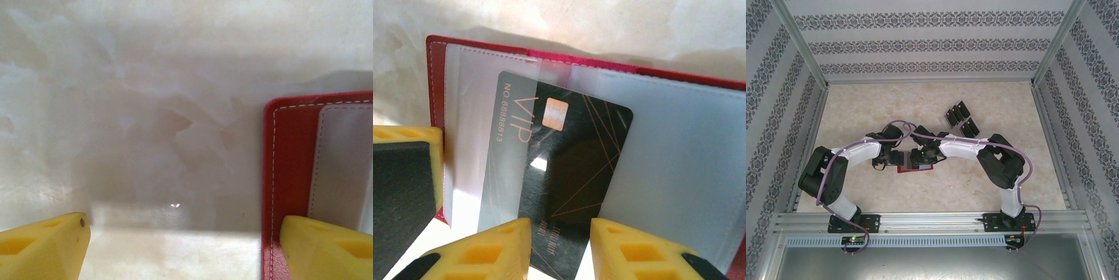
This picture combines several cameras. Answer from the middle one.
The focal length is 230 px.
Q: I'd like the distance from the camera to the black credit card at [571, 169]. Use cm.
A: 9.4 cm.
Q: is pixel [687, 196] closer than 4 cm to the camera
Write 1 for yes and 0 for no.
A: 0
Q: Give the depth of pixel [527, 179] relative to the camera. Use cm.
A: 10.4 cm.
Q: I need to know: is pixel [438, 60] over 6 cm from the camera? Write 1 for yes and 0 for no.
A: 1
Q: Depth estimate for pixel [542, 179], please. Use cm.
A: 10.1 cm.
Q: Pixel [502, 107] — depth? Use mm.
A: 103 mm.
